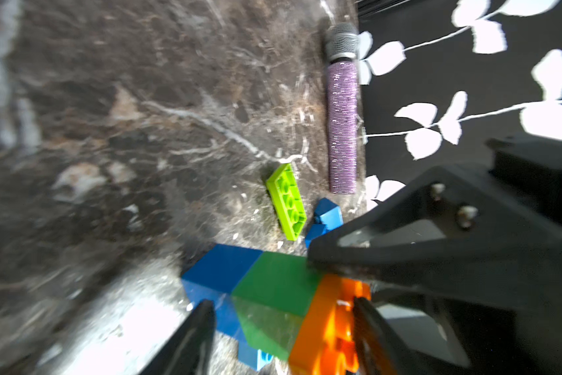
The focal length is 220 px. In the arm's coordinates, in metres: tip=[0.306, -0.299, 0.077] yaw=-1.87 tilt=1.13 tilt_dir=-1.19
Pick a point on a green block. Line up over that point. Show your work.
Green block: at (277, 284)
Spot straight below the gripper: (279, 307)
Error right in the image ≈ 0.004 m
Error up in the image ≈ 0.008 m
Image right, in the arm's axes = (cos(yaw), sin(yaw)) = (cos(-1.87), sin(-1.87)) = (-0.295, -0.956)
Image up, in the arm's axes = (-sin(yaw), cos(yaw)) = (0.956, -0.295)
Move = error right × image right + error up × image up = 0.004 × (-0.295, -0.956) + 0.008 × (0.956, -0.295) = (0.006, -0.006) m
Target = tip + move = (0.306, -0.299) + (0.006, -0.006) = (0.312, -0.305) m
Distance to move = √(0.006² + (-0.006)²) = 0.008 m
Lined up before moving (within 0.02 m)? 0.008 < 0.02, so yes
